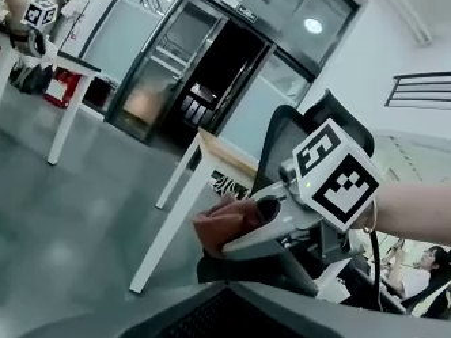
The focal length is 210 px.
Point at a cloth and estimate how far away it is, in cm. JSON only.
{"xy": [234, 217], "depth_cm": 23.4}
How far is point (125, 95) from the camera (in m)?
2.858
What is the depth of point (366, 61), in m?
2.923
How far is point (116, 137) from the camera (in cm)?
255.5
